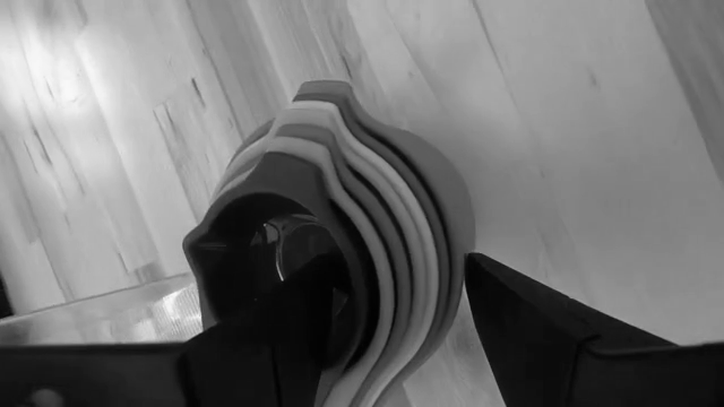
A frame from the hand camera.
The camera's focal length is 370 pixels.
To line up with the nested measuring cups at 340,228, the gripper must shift left.
